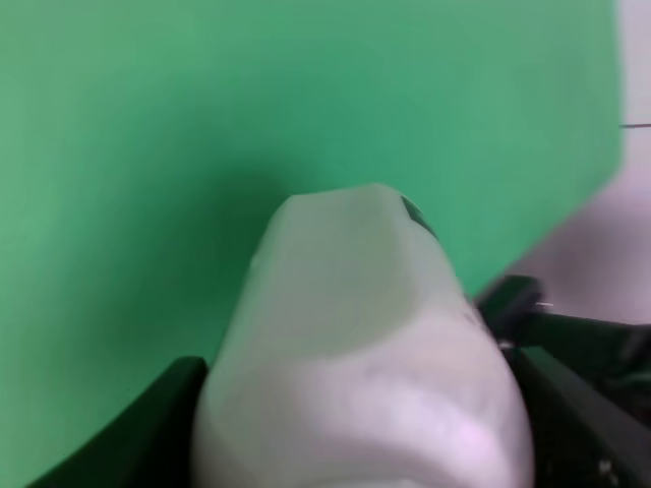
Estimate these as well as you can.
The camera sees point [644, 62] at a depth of 55.8 centimeters.
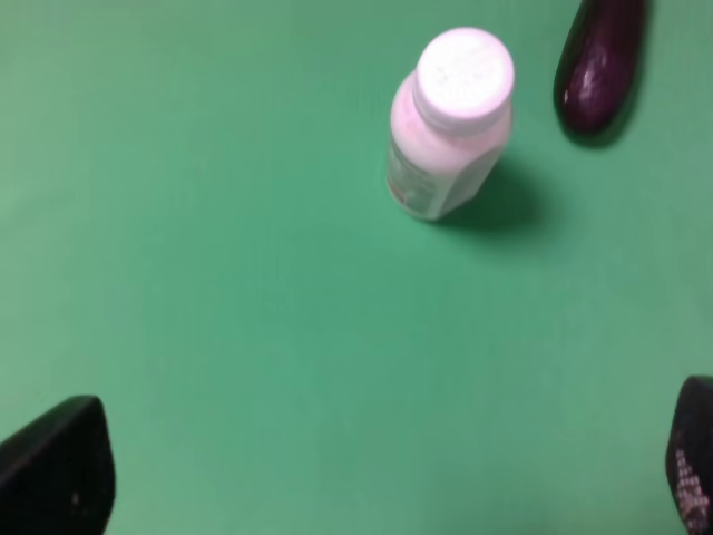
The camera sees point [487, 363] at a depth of 40.1 centimeters.
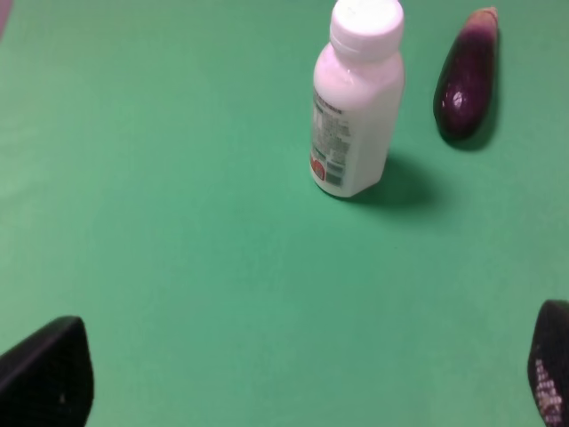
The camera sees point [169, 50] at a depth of 49.9 centimeters.
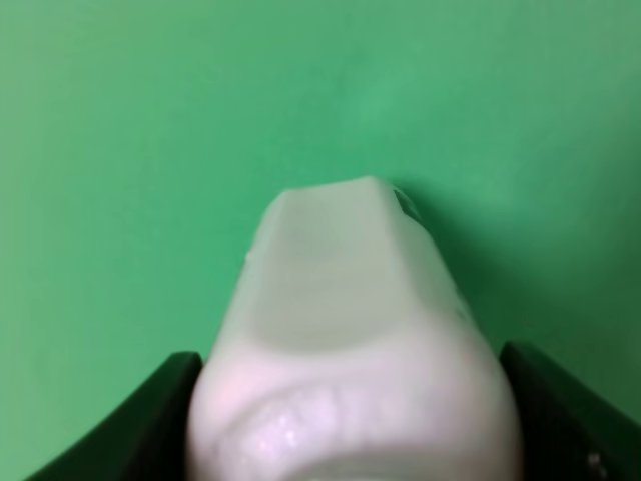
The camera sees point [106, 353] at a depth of 26.2 centimeters.
